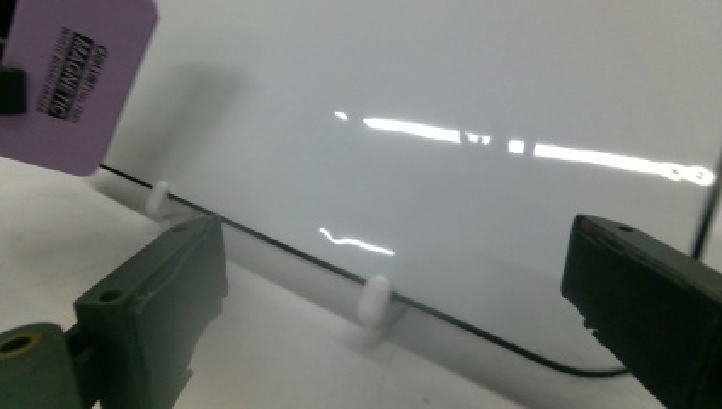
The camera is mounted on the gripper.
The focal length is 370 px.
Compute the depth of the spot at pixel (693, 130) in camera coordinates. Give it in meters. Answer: 0.132 metres
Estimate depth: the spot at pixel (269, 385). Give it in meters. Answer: 0.164 metres
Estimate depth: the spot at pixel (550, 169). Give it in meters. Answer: 0.150 metres
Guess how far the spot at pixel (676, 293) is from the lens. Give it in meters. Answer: 0.064 metres
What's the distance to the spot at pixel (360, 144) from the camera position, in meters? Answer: 0.189 metres
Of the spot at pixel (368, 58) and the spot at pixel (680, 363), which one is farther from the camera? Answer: the spot at pixel (368, 58)
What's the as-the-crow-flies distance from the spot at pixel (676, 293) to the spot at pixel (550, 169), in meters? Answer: 0.093 metres
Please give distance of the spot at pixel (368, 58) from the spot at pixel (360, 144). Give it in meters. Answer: 0.047 metres
